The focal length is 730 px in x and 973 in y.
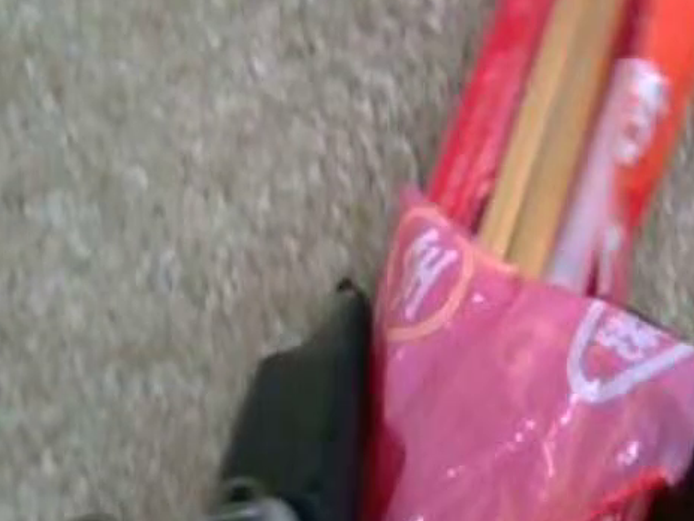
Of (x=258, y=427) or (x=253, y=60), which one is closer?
(x=258, y=427)

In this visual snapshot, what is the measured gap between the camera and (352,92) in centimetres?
15.0

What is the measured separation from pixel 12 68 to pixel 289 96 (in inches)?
2.06

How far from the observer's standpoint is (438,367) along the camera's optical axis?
0.334 feet

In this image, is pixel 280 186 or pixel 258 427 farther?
pixel 280 186

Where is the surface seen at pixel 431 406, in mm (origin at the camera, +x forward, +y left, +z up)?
(101, -12, -15)

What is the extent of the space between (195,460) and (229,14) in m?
0.067

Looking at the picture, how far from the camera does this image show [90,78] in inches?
5.89

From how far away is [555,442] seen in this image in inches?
3.69

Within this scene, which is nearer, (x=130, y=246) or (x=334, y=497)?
(x=334, y=497)

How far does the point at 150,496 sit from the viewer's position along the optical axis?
0.133 metres

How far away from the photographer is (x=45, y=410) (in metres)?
0.136

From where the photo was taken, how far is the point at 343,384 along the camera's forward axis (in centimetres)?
10.2

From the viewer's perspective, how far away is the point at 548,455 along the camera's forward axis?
94 mm

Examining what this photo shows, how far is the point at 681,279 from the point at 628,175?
27 millimetres

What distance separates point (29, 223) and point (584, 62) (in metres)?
0.104

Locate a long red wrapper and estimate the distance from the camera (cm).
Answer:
(619, 44), 13.0 cm

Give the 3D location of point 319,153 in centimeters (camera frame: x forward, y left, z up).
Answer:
(14.7, 0.5, 1.5)
